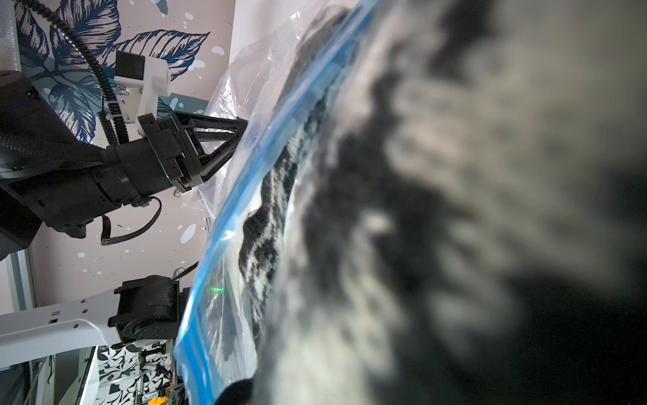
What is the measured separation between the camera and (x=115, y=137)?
8.70 inches

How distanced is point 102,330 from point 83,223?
0.187 m

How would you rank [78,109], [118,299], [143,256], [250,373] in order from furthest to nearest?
1. [143,256]
2. [78,109]
3. [118,299]
4. [250,373]

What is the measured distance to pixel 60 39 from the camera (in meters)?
0.416

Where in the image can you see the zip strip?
[244, 196]

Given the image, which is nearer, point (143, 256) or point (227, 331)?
point (227, 331)

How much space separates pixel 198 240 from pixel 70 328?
40.6 cm

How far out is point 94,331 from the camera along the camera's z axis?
296 mm

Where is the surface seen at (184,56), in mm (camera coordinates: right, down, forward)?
(-312, -304, 511)

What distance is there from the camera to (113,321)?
0.311 metres

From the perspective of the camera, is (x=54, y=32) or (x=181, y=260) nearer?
(x=54, y=32)

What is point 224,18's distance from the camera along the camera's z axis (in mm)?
520

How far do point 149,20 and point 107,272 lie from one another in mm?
582

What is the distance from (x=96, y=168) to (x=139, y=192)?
0.113 feet

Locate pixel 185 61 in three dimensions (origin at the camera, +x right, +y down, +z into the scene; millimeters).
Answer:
(-313, -294, 514)

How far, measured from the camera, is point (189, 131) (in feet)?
0.709

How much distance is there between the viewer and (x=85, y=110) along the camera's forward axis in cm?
46.4

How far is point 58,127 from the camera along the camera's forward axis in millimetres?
175
